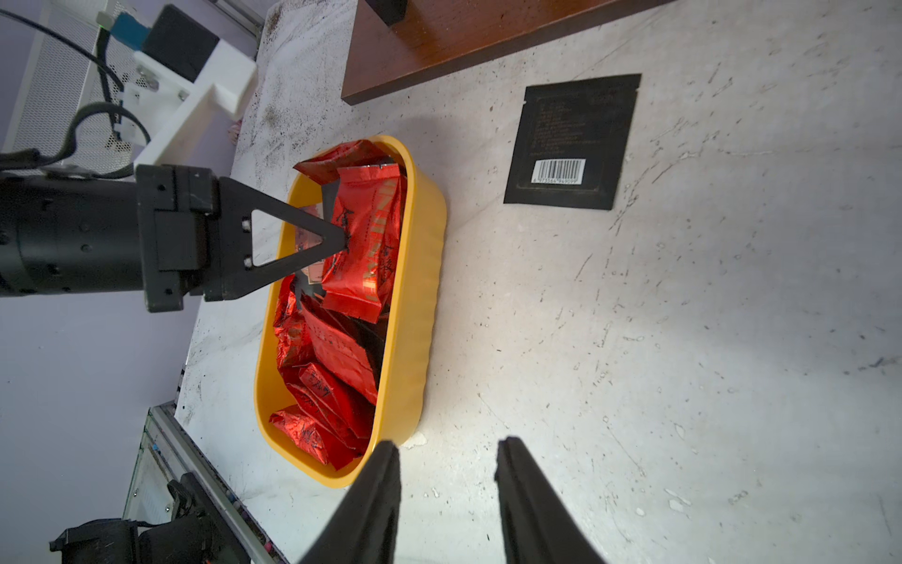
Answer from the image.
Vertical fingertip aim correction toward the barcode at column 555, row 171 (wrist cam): up
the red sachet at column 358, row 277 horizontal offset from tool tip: 6.2 cm left
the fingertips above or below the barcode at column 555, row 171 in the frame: below
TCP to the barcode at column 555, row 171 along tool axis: 17.2 cm
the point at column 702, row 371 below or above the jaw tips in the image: above
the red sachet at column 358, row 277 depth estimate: 21.9 cm
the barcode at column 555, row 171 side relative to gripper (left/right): right
